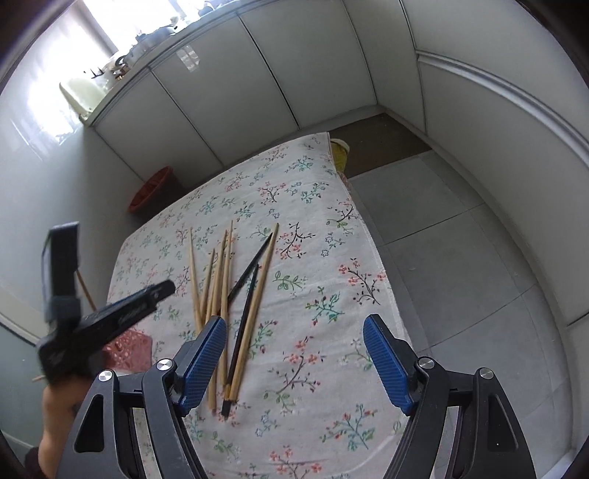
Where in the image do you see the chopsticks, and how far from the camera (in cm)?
[228, 294], 28.6 cm

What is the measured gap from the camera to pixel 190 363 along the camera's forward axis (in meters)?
0.075

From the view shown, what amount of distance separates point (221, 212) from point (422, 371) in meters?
0.389

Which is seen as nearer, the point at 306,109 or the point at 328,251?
the point at 328,251

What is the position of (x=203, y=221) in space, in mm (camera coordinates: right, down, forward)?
(-175, -70, 400)

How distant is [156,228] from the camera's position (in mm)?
469

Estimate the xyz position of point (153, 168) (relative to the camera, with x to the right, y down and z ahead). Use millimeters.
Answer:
(-693, -443, 883)

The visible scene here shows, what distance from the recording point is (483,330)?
1.219 feet

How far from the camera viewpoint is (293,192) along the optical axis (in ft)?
1.101

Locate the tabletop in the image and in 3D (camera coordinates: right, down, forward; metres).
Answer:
(331, 258), at (0.040, -0.001, 0.257)

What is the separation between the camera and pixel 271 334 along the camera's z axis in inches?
9.50

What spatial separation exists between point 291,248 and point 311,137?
28.0 centimetres

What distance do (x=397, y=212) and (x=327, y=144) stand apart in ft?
1.053

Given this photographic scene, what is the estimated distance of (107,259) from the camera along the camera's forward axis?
0.621 meters

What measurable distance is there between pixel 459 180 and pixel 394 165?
0.799ft

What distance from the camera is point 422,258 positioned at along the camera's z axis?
52.3 centimetres

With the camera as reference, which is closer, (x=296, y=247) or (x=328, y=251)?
(x=328, y=251)

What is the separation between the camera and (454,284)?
0.456 metres

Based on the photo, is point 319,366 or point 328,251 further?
point 328,251
